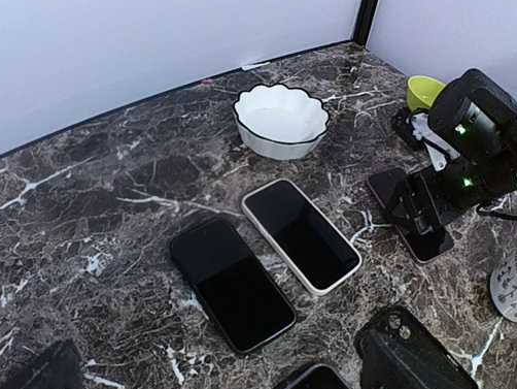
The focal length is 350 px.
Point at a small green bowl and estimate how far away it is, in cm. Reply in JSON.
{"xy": [424, 88], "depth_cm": 58.4}
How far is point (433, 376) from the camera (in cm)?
6.2
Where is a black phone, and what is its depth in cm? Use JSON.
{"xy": [426, 246], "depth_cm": 38.7}
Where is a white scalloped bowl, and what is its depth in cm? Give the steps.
Pixel: (280, 121)
Edge pixels: (237, 122), (326, 122)
Size in the image = 326 - 237 = 89 px
Real size ≈ 12.9 cm
Depth = focal length * real size / size in the image = 350 * 12.9 / 89 = 50.7 cm
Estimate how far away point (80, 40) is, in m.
0.472
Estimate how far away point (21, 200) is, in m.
0.425
